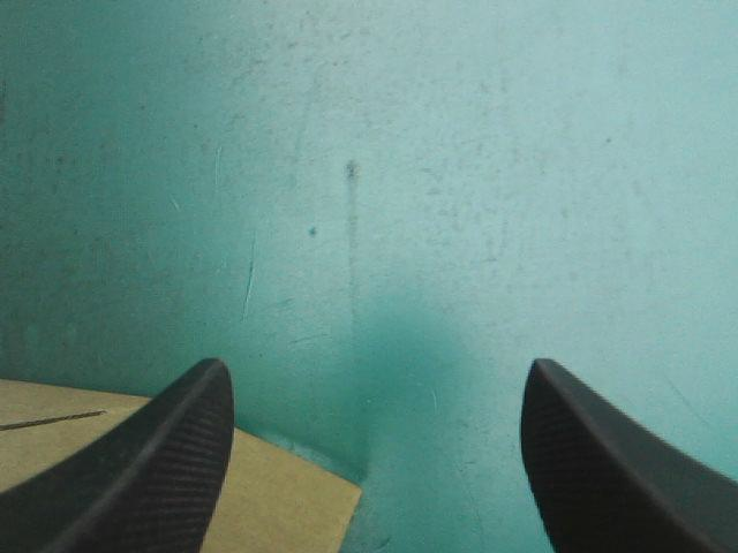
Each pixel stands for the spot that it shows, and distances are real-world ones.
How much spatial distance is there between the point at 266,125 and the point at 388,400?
0.515ft

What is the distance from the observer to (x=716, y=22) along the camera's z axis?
0.968 feet

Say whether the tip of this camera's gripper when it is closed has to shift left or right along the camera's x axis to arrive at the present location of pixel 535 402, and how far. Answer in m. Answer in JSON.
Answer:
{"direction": "right", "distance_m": 0.031}

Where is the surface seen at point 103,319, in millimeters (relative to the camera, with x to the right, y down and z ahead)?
(-137, 36, 298)

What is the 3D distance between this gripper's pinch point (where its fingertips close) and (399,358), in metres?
0.167

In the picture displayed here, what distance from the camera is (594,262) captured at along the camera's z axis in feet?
0.940

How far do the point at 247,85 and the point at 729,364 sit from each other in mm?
280

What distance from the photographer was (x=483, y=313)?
287mm

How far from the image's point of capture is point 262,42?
0.309 m

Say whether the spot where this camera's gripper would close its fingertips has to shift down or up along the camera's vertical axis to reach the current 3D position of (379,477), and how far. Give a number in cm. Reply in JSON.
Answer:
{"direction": "down", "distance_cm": 8.0}

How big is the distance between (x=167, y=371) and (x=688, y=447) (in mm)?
258

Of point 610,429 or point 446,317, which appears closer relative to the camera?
point 610,429

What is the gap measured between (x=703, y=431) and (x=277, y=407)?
0.679ft

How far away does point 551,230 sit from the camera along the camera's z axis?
0.949 feet

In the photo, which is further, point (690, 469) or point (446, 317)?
point (446, 317)

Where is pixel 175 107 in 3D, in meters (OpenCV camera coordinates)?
(-0.103, -0.076, 0.308)

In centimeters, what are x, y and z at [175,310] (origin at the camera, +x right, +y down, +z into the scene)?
(-9.9, 3.2, 29.6)

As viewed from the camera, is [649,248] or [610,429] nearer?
[610,429]

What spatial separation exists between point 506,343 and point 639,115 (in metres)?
0.135

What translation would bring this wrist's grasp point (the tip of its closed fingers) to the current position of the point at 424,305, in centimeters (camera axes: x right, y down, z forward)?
(2.8, -0.3, 16.7)

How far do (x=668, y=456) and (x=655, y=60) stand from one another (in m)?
0.269

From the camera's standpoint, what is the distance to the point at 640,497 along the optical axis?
0.073 meters

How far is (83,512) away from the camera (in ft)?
0.218

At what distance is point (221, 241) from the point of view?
11.77 inches

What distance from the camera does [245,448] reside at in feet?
0.923
